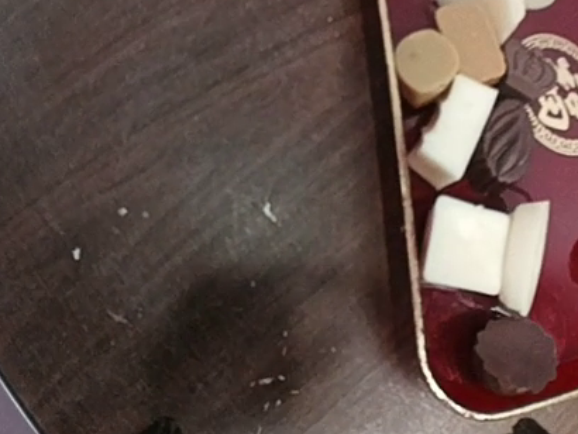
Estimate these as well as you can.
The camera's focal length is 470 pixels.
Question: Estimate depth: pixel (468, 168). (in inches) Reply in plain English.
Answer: I'd estimate 6.1 in.

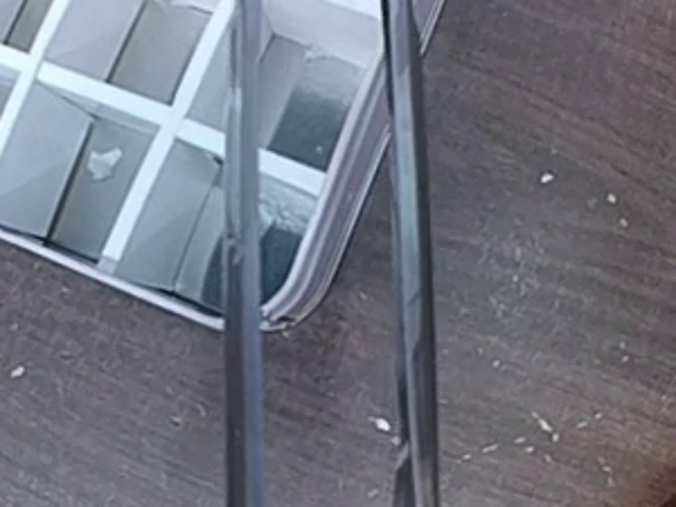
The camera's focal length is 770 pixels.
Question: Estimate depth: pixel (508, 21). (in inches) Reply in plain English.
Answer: I'd estimate 9.3 in.

